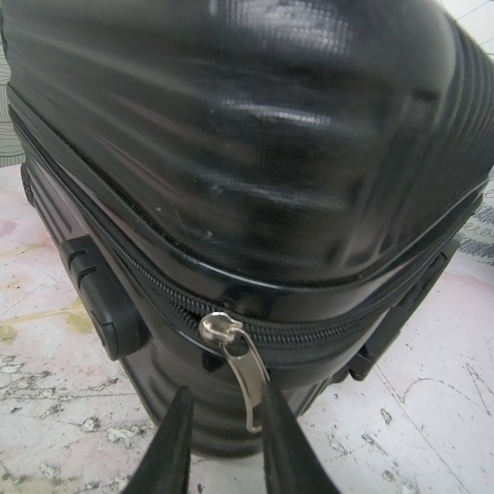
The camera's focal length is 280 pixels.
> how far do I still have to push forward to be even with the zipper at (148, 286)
2.8 cm
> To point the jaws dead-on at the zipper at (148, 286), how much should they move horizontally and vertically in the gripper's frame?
Left: 3.0 cm, up: 2.4 cm
